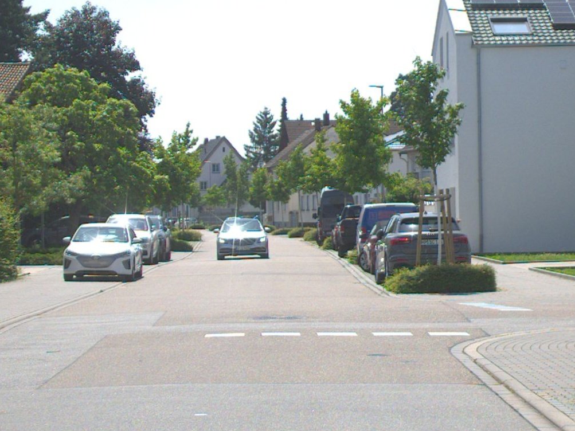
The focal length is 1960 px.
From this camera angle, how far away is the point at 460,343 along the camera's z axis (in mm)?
22695

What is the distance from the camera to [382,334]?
2404 cm

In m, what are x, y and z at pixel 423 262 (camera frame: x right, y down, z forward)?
(2.66, 0.92, 38.40)

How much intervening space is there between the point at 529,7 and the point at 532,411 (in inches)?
2249

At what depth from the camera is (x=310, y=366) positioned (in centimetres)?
1950

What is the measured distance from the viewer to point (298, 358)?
2063 centimetres

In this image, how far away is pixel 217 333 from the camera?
24.5 metres

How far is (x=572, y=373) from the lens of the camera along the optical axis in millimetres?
18456

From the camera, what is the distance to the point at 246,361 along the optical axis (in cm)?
2016

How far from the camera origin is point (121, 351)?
22271mm

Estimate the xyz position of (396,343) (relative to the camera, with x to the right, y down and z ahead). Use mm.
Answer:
(1263, 1464, 22639)

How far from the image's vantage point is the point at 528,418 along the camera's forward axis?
1487 cm

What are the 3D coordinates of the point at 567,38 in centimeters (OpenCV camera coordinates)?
(974, -612, 6832)
